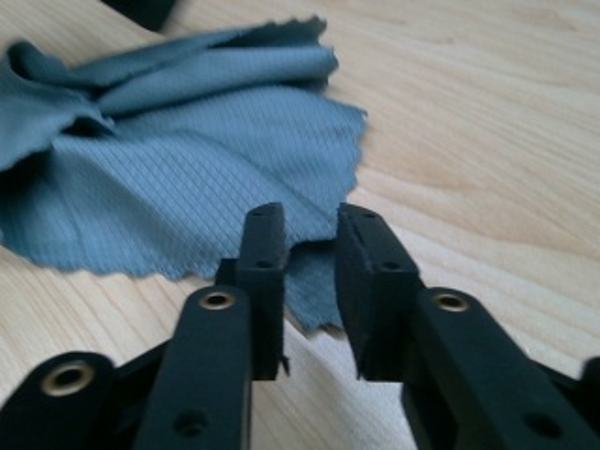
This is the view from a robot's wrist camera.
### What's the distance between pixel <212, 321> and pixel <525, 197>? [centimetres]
14.9 cm

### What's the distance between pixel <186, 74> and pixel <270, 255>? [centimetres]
14.3 cm

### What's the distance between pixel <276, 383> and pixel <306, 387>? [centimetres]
0.9 cm

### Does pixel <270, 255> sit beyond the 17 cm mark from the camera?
no

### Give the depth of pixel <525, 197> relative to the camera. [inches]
6.6 in

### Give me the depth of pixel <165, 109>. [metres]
0.189 m

